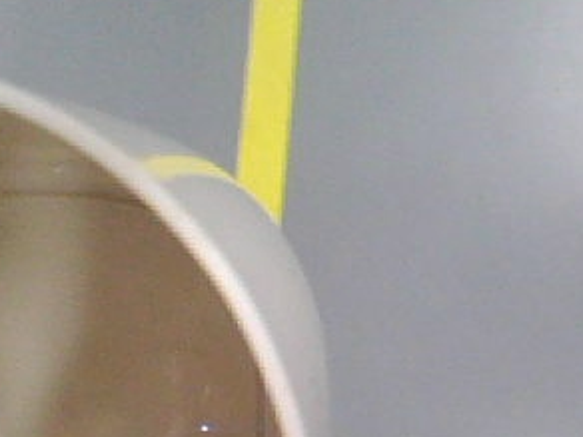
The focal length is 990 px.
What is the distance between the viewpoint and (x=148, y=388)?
20.6 cm

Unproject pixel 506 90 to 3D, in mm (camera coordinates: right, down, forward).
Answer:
(252, -150, 1162)

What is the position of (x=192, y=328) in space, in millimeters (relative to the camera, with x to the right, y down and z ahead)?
(-19, 21, 188)

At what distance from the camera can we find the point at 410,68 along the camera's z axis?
46.47 inches

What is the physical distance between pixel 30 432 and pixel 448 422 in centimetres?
91.8

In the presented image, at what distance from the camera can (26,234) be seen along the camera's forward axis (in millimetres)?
197

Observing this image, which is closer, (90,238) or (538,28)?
(90,238)

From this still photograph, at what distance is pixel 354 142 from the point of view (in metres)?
1.17

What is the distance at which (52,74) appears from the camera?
4.004ft

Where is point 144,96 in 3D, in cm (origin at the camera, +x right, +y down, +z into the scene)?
(-17.6, -14.6, 120.0)

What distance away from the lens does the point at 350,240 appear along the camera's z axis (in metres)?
1.14

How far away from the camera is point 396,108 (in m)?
1.17

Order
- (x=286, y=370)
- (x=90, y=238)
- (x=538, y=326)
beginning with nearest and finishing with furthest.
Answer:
1. (x=286, y=370)
2. (x=90, y=238)
3. (x=538, y=326)

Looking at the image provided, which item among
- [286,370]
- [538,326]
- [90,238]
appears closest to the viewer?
[286,370]

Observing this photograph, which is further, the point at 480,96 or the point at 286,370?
the point at 480,96

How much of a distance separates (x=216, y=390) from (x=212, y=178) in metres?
0.07

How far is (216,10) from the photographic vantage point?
1221mm

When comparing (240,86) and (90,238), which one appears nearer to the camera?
(90,238)

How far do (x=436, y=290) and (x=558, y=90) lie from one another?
0.907 ft

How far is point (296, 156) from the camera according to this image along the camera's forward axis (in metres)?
1.18

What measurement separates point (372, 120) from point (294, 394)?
3.560ft

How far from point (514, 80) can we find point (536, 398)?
37.0cm

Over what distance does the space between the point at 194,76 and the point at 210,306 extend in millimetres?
1040
